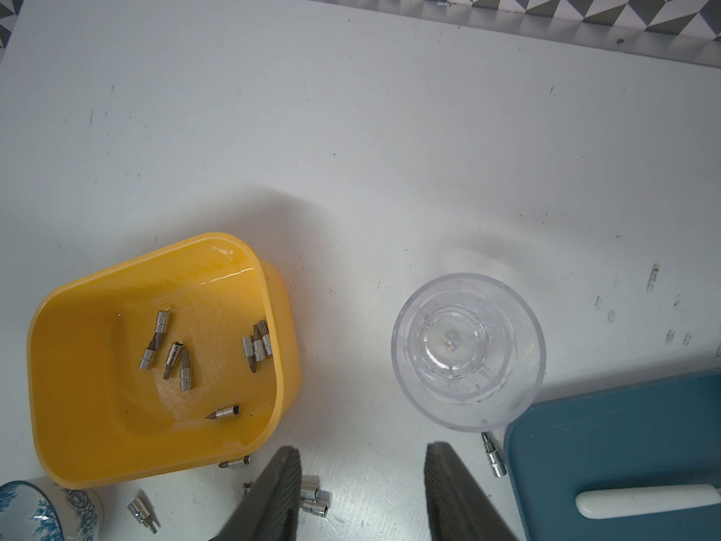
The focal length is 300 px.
(1) how far r the fingers from the blue-and-white patterned bowl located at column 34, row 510
I need it in m. Digits only.
Solution: 0.381
